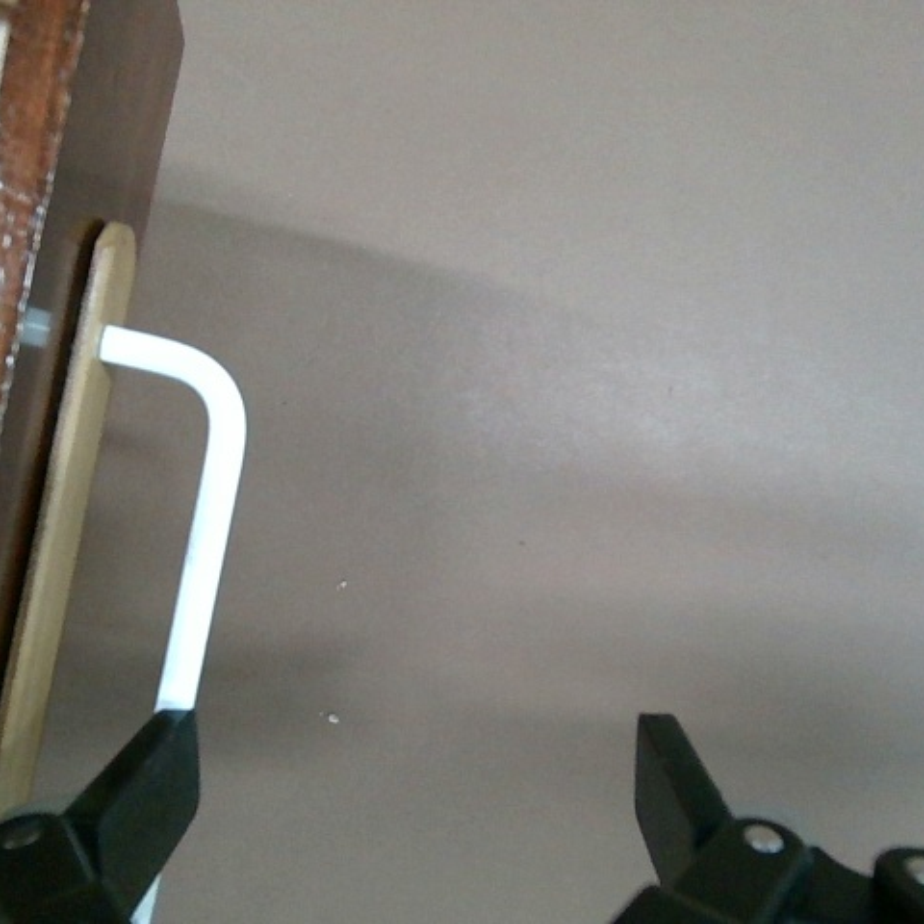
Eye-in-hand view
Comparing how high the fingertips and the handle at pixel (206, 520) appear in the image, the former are lower.
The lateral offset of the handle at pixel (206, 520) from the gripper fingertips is 3.8 centimeters to the left.
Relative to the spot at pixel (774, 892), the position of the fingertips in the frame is higher.
